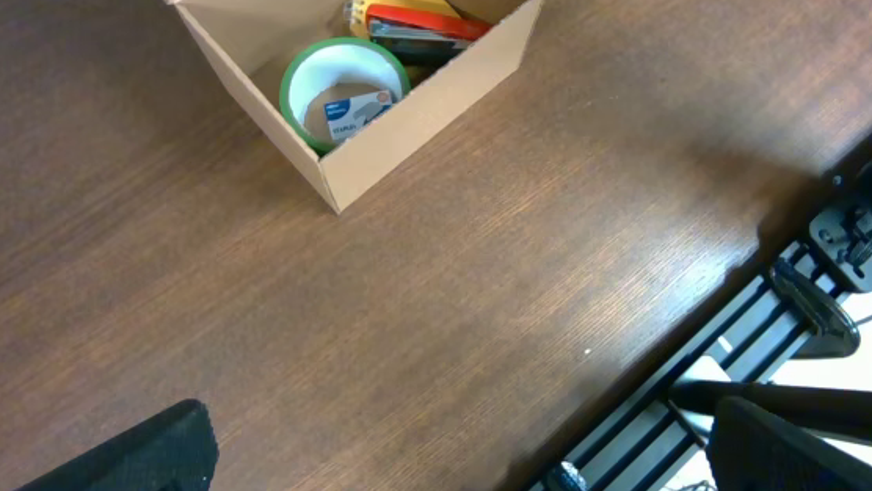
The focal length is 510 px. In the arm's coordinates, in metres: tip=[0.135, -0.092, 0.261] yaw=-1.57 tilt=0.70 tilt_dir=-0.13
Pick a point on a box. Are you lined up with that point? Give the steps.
Box: at (259, 7)
Going straight down, the gripper lands at: (423, 382)
Gap right in the image ≈ -0.121 m
Gap up in the image ≈ 0.250 m
Image right, in the arm's axes = (cos(yaw), sin(yaw)) = (cos(-1.57), sin(-1.57)) = (0.001, -1.000)
Image up, in the arm's axes = (-sin(yaw), cos(yaw)) = (1.000, 0.001)
Move = gap right · image right + gap up · image up = -0.121 · (0.001, -1.000) + 0.250 · (1.000, 0.001) = (0.250, 0.121) m
New position = tip + move = (0.135, -0.092) + (0.250, 0.121) = (0.385, 0.029) m
Distance to move = √(0.250² + 0.121²) = 0.278 m
Lined up (within 0.02 m)? 0.278 ≥ 0.02, so no
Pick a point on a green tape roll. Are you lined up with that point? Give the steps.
Green tape roll: at (347, 60)
Going straight down, the gripper lands at: (423, 382)
Gap right in the image ≈ -0.063 m
Gap up in the image ≈ 0.229 m
Image right, in the arm's axes = (cos(yaw), sin(yaw)) = (cos(-1.57), sin(-1.57)) = (0.001, -1.000)
Image up, in the arm's axes = (-sin(yaw), cos(yaw)) = (1.000, 0.001)
Move = gap right · image right + gap up · image up = -0.063 · (0.001, -1.000) + 0.229 · (1.000, 0.001) = (0.229, 0.063) m
New position = tip + move = (0.135, -0.092) + (0.229, 0.063) = (0.364, -0.029) m
Distance to move = √(0.229² + 0.063²) = 0.238 m
Lined up (within 0.02 m)? 0.238 ≥ 0.02, so no
